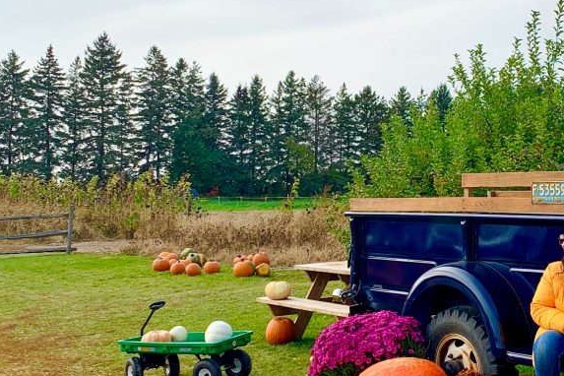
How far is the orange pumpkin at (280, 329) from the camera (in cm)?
1002.3
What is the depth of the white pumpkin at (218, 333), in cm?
802.3
